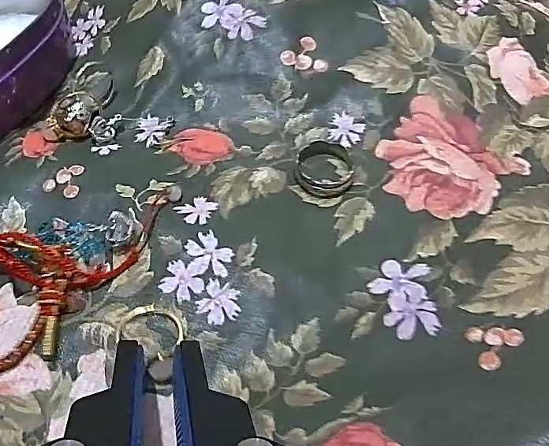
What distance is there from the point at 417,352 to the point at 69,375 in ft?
0.308

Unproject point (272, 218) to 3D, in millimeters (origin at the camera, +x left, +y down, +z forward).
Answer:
(1, -1, 158)

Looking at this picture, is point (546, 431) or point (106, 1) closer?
point (546, 431)

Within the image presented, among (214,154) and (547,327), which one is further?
(214,154)

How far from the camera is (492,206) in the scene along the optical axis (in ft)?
0.497

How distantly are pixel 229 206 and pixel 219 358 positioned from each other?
0.171ft

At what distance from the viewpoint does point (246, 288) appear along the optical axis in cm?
14.1

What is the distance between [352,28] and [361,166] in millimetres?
64

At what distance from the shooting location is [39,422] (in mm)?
109

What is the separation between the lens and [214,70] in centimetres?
18.9

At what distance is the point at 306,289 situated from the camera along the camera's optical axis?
0.143 metres

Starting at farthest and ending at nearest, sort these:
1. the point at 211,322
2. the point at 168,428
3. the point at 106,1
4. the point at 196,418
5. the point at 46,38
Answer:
the point at 106,1, the point at 46,38, the point at 211,322, the point at 168,428, the point at 196,418

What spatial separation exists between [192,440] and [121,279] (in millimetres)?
68

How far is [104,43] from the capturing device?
0.202 m

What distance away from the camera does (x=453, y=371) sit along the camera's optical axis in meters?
0.116

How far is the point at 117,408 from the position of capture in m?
0.087

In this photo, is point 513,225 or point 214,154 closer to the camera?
point 513,225

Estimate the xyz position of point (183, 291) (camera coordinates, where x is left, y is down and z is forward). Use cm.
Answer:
(2.6, 2.0, 13.8)

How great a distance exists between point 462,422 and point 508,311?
35mm

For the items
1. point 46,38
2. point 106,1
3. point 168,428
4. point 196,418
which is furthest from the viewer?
point 106,1

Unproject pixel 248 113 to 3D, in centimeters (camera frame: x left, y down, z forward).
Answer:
(0.9, -4.2, 18.6)

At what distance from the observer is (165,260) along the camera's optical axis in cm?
14.2

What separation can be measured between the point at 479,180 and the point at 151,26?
14.7 centimetres
